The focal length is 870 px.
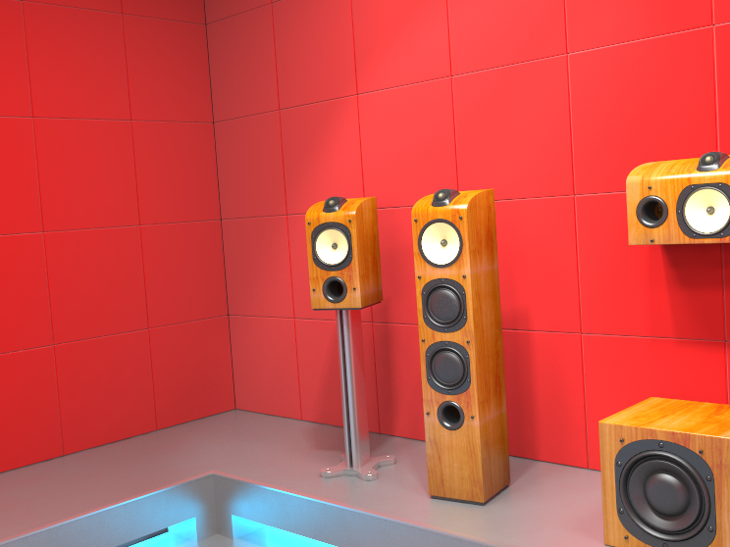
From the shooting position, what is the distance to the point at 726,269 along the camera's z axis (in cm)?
283

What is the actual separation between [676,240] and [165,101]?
101 inches

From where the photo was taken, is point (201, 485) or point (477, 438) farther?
point (201, 485)

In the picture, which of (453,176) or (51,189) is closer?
(453,176)

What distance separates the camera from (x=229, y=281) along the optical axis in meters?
4.49

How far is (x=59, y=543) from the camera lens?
2.94 metres

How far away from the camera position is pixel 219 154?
444 cm

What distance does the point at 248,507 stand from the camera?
330 centimetres

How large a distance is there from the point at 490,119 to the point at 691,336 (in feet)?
3.55

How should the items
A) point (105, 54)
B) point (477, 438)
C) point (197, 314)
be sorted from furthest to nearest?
1. point (197, 314)
2. point (105, 54)
3. point (477, 438)

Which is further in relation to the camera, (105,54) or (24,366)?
(105,54)

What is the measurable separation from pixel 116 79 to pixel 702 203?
8.71ft

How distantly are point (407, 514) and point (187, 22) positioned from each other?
272cm

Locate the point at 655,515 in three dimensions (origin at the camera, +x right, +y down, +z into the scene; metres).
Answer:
(0.79, 0.66, 2.43)

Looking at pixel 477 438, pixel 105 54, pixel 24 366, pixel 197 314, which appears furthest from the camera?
pixel 197 314

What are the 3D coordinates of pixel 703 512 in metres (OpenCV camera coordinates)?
(0.88, 0.63, 2.33)

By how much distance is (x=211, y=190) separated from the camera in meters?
4.43

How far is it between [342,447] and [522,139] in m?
1.48

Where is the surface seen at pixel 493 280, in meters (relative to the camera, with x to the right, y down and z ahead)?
(0.43, 0.02, 2.99)

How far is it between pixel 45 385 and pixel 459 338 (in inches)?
76.3

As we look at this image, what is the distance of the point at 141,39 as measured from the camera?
412 cm

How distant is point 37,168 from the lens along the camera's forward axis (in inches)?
147

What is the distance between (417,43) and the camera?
11.6 ft
